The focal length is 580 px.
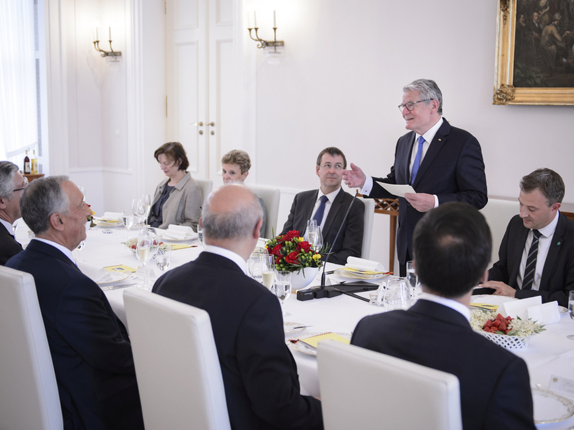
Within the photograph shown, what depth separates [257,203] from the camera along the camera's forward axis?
5.36 feet

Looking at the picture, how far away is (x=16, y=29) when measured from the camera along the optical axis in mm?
6497

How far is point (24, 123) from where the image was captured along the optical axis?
21.8ft

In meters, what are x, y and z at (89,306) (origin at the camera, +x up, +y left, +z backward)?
(-0.28, 0.60, -1.77)

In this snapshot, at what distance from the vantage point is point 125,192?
7165mm

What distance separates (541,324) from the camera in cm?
177

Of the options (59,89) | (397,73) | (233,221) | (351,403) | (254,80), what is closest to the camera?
(351,403)

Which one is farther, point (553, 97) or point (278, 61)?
point (278, 61)

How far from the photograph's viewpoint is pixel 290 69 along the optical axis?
17.7 feet

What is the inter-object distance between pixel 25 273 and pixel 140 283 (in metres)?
0.82

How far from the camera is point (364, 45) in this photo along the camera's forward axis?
15.9ft

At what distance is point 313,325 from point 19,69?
5953 mm

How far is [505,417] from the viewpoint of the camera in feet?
3.43

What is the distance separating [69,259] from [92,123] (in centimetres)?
576

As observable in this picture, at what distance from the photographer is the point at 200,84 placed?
6.48 m

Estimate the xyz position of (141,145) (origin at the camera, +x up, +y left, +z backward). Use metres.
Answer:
(0.82, 1.72, -6.85)

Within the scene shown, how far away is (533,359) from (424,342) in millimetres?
701

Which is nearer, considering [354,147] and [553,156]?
[553,156]

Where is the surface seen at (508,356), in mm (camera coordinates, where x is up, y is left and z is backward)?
(-257, -402, -1060)

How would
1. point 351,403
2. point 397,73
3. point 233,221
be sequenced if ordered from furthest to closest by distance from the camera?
point 397,73, point 233,221, point 351,403

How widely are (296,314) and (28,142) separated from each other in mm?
5667

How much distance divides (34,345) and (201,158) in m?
4.97
